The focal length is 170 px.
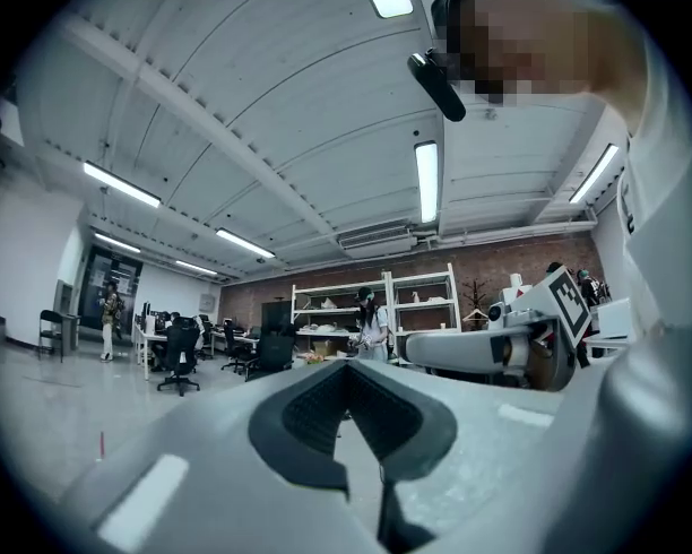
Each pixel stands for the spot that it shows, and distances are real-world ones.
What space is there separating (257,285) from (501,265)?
651.5 cm

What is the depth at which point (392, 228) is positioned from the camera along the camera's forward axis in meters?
2.85

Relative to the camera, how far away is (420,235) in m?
2.95

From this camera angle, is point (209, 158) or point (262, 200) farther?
point (262, 200)

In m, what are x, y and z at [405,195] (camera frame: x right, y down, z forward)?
(0.878, -1.213, 2.310)

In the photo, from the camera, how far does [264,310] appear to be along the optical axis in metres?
4.31

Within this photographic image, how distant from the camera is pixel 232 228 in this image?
303.7 cm

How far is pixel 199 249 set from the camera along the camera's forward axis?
3.76 meters

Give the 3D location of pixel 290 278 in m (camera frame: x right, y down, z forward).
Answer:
(-1.591, 0.050, 4.724)

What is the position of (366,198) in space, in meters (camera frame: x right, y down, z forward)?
(0.315, -1.182, 2.420)

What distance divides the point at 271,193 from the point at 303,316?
2814 mm

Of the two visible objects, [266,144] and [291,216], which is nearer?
[266,144]

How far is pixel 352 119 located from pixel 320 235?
2.36 metres

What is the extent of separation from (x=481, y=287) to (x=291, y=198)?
3.57 metres

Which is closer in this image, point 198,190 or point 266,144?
point 266,144

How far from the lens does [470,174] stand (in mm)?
1790

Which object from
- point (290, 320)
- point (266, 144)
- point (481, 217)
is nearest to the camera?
point (266, 144)

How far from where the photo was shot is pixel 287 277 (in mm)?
4774

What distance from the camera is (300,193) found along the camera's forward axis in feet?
7.53

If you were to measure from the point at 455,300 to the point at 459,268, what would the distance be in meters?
1.06

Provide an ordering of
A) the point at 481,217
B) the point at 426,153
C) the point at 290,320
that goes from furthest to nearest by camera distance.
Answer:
the point at 290,320
the point at 481,217
the point at 426,153

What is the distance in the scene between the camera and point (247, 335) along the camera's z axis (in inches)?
173.01

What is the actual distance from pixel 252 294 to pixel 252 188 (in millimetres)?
4085
